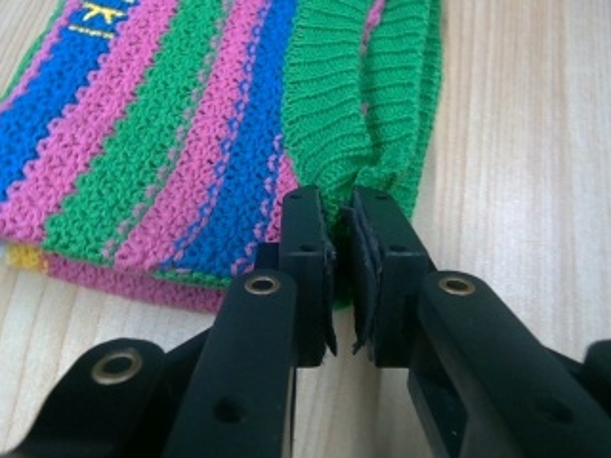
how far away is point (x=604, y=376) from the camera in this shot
2.2 inches

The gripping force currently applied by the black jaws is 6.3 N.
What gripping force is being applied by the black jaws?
6.3 N

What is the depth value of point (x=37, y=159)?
4.3 inches

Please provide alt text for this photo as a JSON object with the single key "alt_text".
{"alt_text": "A black gripper holding the green ribbed edge of a striped knitted item on a pale wood-grain surface"}

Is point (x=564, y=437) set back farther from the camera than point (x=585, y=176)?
no

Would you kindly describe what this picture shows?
The picture shows the black jaws of a gripper closed on the green ribbed part of a knitted item with pink, green and blue stripes, which lies on a light wood-grain surface.

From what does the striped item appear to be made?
Knitted yarn

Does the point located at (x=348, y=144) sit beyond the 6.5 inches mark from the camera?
no

